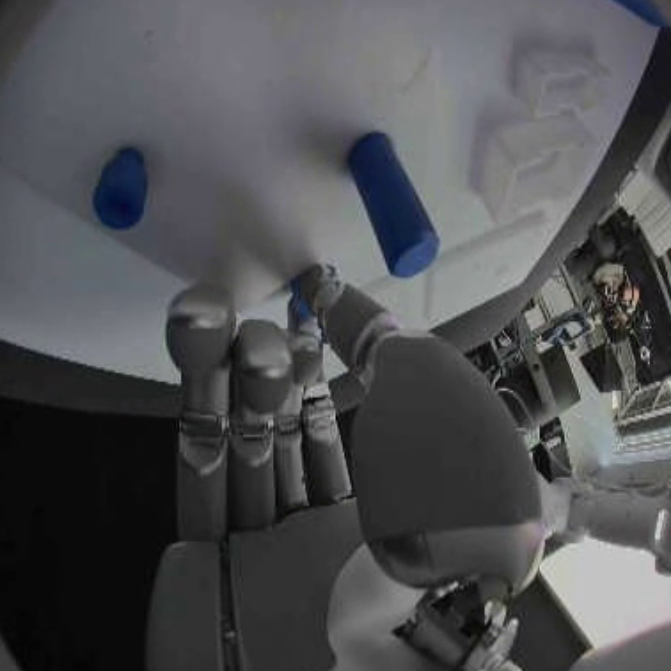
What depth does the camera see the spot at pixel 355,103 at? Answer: Approximately 6.3 cm.
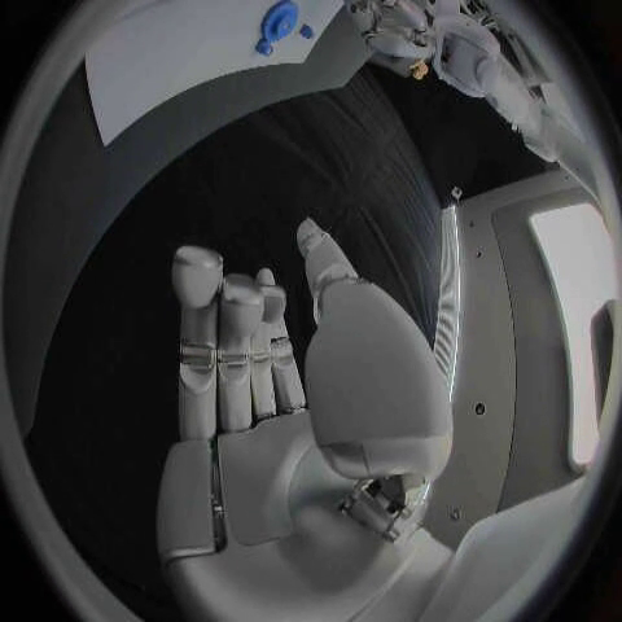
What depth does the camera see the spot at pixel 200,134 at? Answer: Approximately 21.8 cm.
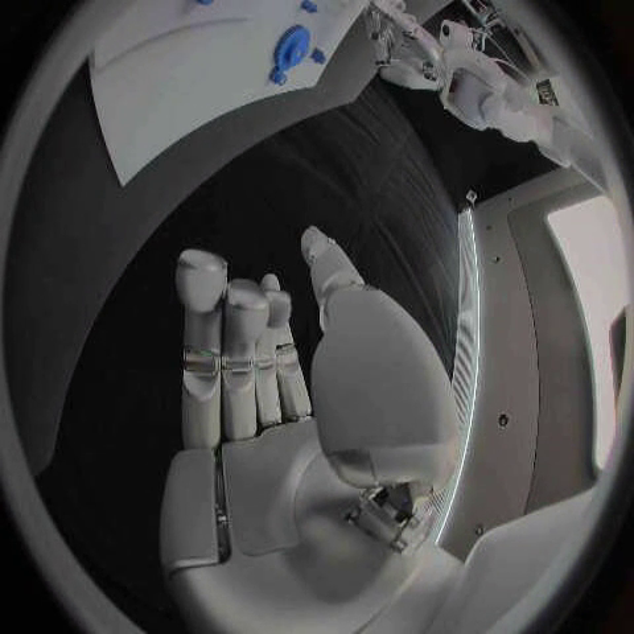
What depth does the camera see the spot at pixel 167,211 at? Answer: Approximately 21.4 cm.
